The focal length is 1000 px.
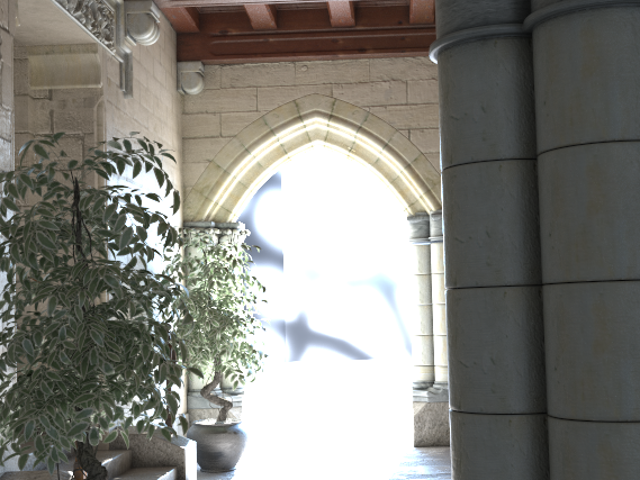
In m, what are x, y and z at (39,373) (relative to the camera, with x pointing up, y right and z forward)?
(-0.43, -0.90, 3.24)

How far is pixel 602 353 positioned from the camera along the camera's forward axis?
1624mm

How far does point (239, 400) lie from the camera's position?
24.8 ft

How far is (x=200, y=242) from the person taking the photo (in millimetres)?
6955

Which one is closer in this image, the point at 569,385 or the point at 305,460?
the point at 569,385

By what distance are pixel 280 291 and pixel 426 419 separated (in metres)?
2.51

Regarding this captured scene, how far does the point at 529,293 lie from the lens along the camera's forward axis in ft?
5.88

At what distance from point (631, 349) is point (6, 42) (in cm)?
337

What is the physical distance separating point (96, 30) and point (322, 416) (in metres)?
5.31

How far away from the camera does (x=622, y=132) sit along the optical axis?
164 centimetres

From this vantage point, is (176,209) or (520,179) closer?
(520,179)

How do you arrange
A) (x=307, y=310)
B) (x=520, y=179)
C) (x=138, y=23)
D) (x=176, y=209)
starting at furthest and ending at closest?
(x=307, y=310)
(x=138, y=23)
(x=176, y=209)
(x=520, y=179)

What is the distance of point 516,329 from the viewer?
5.87 feet

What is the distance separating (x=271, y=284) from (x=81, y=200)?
629cm

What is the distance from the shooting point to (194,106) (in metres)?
7.68

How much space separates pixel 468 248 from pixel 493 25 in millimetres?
412

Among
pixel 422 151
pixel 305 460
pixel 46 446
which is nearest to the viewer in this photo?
pixel 46 446

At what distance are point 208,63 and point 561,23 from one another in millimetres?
6151

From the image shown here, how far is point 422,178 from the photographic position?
7.51 meters

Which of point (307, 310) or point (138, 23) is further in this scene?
point (307, 310)

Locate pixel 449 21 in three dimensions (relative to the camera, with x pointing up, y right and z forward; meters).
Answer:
(0.41, 0.25, 1.89)

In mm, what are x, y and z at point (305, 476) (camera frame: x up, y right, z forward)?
(-1478, -90, 6221)

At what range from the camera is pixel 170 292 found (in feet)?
10.9
